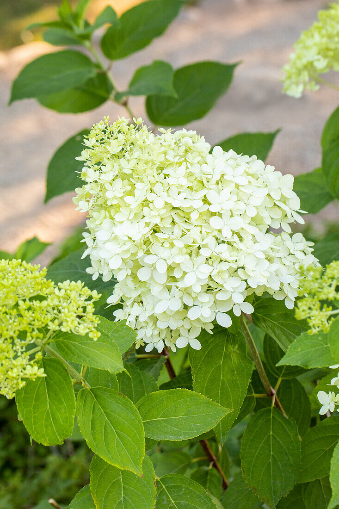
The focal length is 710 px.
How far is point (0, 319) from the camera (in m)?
0.466
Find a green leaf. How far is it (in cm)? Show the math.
Location: (222, 373)
Edges: (218, 330), (223, 443)
Size in the image = sqrt((223 - 218)**2 + (443 - 330)**2) = 113 px
Actual size ~ 8.5 cm
Distance from the camera = focal length * actual size / size in the image = 710 * 8.5 / 113 = 53.4 cm
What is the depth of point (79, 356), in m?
0.466
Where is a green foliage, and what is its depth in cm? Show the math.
Location: (48, 404)
Edges: (46, 444), (50, 359)
Size in the image = sqrt((50 - 46)**2 + (444 - 359)**2) = 85 px
Actual size ~ 5.6 cm
Distance from the camera = focal length * actual size / size in the image = 710 * 5.6 / 85 = 46.8 cm
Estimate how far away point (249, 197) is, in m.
0.515
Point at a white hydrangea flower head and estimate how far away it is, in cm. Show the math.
Location: (186, 230)
Edges: (80, 157), (292, 305)
Size in the image = sqrt((292 - 80)**2 + (305 - 157)**2) = 259 px
Actual size ~ 18.6 cm
Distance from the camera = focal length * actual size / size in the image = 710 * 18.6 / 259 = 51.0 cm
